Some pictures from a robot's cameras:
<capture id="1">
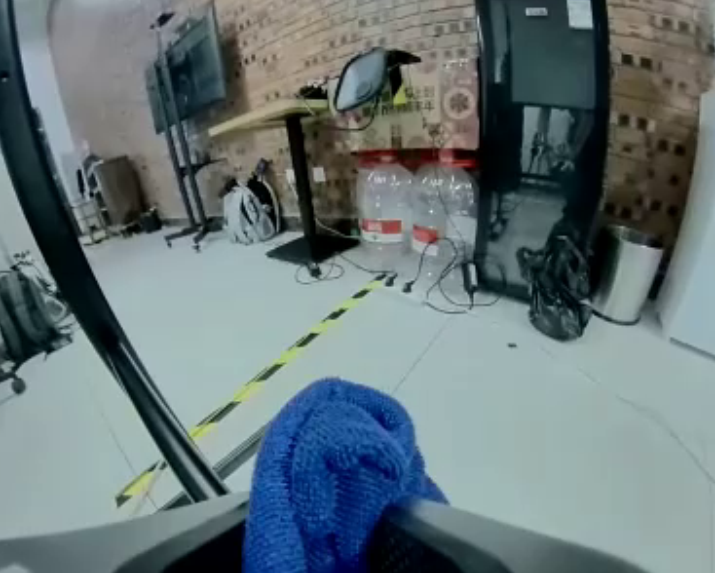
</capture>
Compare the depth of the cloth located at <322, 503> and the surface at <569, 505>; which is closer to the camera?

cloth located at <322, 503>

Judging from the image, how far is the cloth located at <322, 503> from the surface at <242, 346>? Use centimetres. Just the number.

83.2

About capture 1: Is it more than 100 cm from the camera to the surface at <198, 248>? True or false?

True.

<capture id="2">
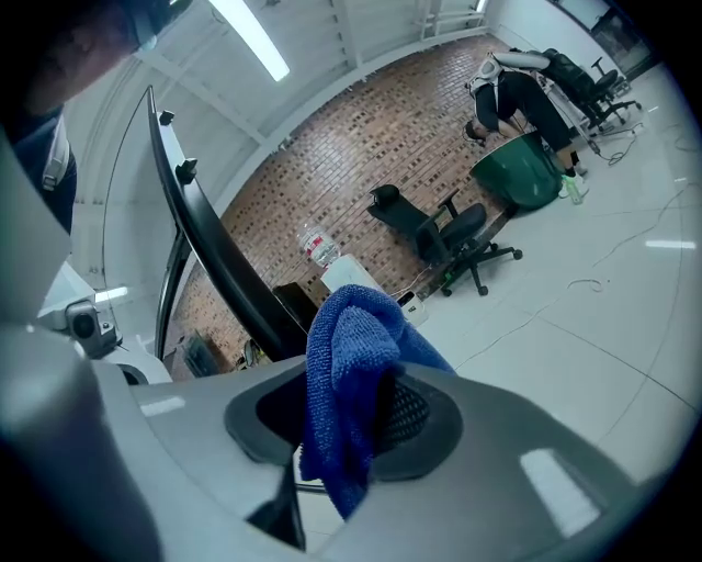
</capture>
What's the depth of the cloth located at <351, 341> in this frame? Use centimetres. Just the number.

7.9

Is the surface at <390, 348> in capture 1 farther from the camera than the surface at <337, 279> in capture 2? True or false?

False.

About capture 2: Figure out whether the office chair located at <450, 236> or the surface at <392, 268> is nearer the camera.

office chair located at <450, 236>

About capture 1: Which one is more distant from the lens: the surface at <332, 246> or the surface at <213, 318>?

surface at <332, 246>

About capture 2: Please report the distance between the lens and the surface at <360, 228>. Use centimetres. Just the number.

147.1

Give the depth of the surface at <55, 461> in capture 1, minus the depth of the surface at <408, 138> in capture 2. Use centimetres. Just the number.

-82.9

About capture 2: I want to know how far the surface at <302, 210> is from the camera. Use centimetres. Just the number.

153.5

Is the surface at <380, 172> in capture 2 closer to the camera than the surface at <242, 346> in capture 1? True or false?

False.

